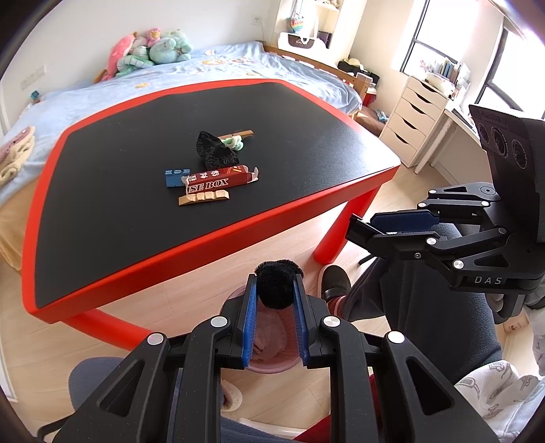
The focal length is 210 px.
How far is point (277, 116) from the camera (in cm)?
38.9
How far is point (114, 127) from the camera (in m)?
0.302
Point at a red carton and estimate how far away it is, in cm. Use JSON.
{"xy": [233, 176], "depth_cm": 24.5}
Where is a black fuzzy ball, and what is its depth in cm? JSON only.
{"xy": [275, 276], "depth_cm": 11.9}
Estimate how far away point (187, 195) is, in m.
0.226
